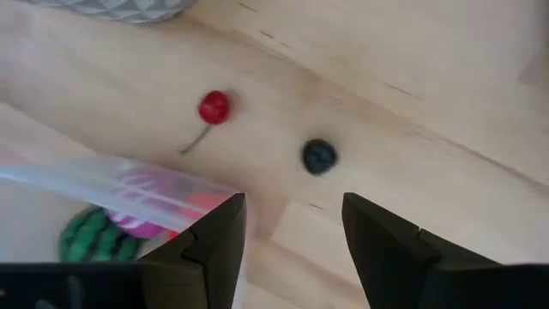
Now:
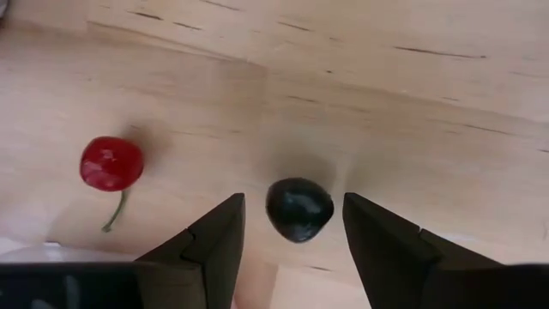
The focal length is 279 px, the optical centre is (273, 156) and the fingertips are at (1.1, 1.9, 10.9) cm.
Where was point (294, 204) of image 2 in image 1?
[316, 152]
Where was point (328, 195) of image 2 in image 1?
[335, 150]
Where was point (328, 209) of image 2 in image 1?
[334, 158]
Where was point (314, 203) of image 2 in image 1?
[327, 153]
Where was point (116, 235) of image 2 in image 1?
[184, 158]
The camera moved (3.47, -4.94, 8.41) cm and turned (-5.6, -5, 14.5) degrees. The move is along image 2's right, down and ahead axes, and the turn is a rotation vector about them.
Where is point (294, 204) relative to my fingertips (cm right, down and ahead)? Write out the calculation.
Match in image 1: (316, 152)
Lens distortion: small
Without the rotation = (316, 152) rotated by (5.6, 5, -14.5) degrees = (336, 110)
Parallax in y = 110 - 204 = -94 px
Pixels from centre = 110 - 156 = -46 px
Depth = (focal length * move down - pixels from centre * move ahead) / parallax = (279 * (-4.94) - (-46) * 8.41) / (-94) = (-1378.26 - (-386.86)) / (-94) = -991.4 / (-94) = 10.5 cm
Right of the camera = (x - centre x) * depth / focal length = (294 - 273) * 10.5 / 279 = 0.8 cm
Down from the camera = (y - centre y) * depth / focal length = (204 - 156) * 10.5 / 279 = 1.8 cm
Offset = (right, down, depth) - fingertips = (0.8, 1.8, 10.5) - (1.1, 1.9, 10.9) = (-0.3, -0.1, -0.4) cm
Is that point where the fingertips would close? yes
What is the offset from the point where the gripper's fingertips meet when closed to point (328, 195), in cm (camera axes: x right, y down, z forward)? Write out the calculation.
Match in image 1: (335, 150)
Lens distortion: small
Without the rotation = (335, 150) rotated by (5.6, 5, -14.5) degrees = (354, 103)
Parallax in y = 103 - 195 = -92 px
Pixels from centre = 103 - 156 = -53 px
Depth = (focal length * move down - pixels from centre * move ahead) / parallax = (279 * (-4.94) - (-53) * 8.41) / (-92) = (-1378.26 - (-445.73)) / (-92) = -932.53 / (-92) = 10.1 cm
Right of the camera = (x - centre x) * depth / focal length = (328 - 273) * 10.1 / 279 = 2.0 cm
Down from the camera = (y - centre y) * depth / focal length = (195 - 156) * 10.1 / 279 = 1.4 cm
Offset = (right, down, depth) - fingertips = (2.0, 1.4, 10.1) - (1.1, 1.9, 10.9) = (0.9, -0.5, -0.8) cm
Is that point where the fingertips would close? yes
